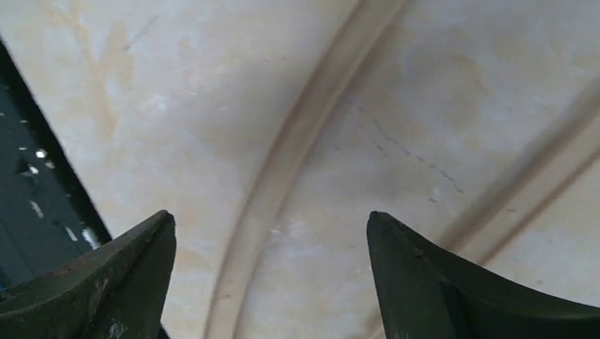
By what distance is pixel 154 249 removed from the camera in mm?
120

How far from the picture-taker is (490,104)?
6.84 inches

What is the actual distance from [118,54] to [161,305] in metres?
0.109

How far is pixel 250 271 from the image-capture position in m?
0.206

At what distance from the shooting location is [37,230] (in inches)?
8.04

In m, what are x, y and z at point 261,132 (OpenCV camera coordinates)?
(-0.017, -0.016, 0.184)

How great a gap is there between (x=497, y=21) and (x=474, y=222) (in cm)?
8.5

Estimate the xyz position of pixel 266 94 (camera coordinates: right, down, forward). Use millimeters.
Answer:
(-14, -32, 179)

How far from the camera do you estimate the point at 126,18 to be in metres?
0.172

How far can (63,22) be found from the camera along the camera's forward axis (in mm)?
174

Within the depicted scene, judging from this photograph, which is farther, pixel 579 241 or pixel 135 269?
pixel 579 241

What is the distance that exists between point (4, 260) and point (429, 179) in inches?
8.33

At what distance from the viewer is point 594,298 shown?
0.198 metres

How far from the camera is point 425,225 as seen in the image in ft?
0.632

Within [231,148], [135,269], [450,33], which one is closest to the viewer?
[135,269]

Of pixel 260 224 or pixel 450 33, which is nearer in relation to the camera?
pixel 450 33

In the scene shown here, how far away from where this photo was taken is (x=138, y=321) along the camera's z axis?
107 mm

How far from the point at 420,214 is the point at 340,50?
8.0 centimetres

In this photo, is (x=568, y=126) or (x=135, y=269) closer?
(x=135, y=269)

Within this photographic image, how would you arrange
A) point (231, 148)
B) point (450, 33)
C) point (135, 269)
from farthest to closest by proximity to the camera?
point (231, 148)
point (450, 33)
point (135, 269)

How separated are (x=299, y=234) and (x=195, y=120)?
70 mm

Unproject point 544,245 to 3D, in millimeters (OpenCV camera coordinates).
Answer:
(109, 34, 191)
